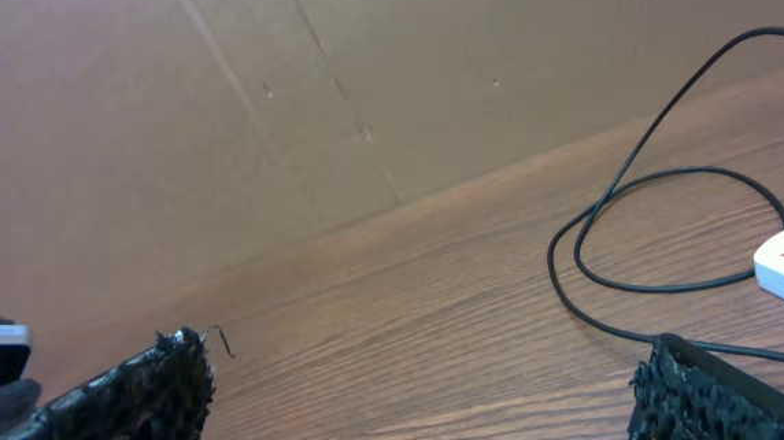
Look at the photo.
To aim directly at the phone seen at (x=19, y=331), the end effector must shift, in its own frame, down.
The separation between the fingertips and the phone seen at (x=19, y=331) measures 14.0 inches.
